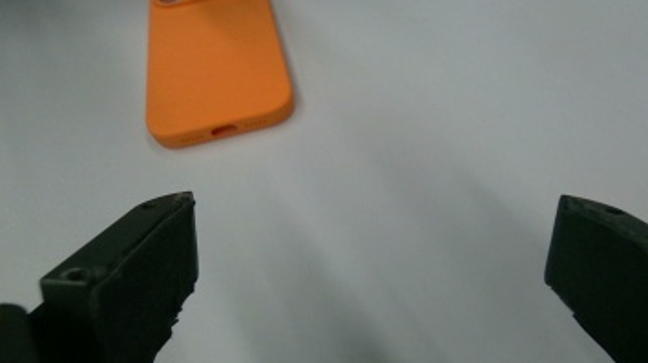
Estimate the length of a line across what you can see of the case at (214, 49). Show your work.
Real size ≈ 7.4 cm
Edges: (148, 64), (278, 35)
Apparent size = sqrt((278 - 148)^2 + (64 - 35)^2) = 133 px
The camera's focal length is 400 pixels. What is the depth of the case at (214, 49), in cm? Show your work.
Distance from the camera = focal length * real size / apparent size = 400 * 7.4 / 133 = 22.3 cm
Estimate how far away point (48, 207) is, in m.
0.19
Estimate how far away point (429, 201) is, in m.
0.17
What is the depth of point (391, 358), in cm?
14.0
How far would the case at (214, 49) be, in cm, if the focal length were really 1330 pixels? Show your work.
Distance from the camera = focal length * real size / apparent size = 1330 * 7.4 / 133 = 74.0 cm
